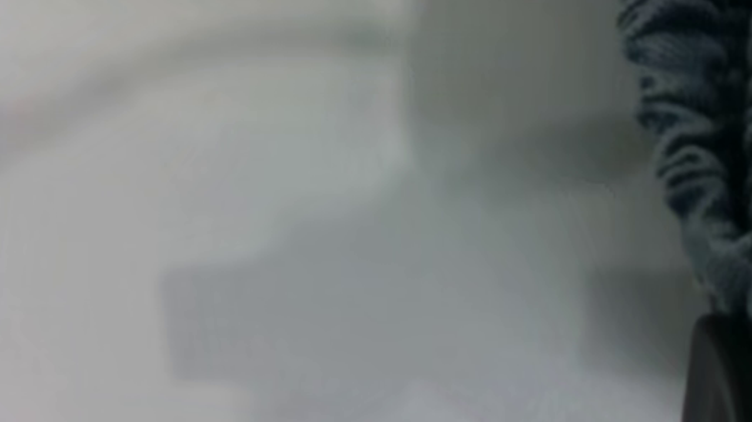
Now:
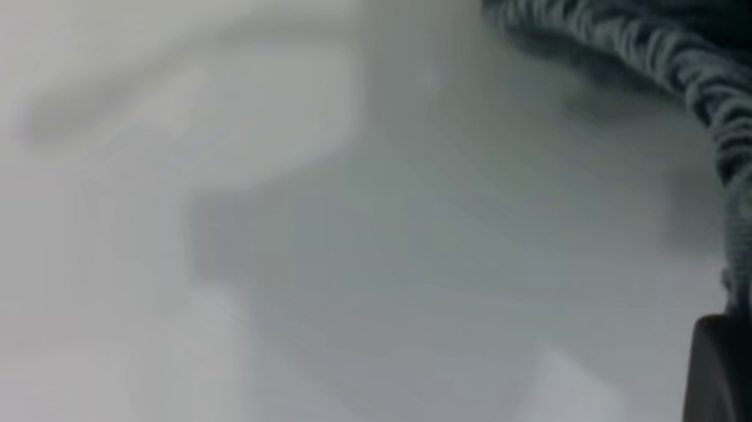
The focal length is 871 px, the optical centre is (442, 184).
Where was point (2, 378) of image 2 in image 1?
out of view
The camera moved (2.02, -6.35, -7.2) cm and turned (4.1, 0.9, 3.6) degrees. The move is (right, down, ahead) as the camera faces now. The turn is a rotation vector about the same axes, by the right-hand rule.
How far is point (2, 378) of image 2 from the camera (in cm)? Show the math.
Match in image 1: out of view, so can't triangulate
Estimated depth ≈ 18.7 cm
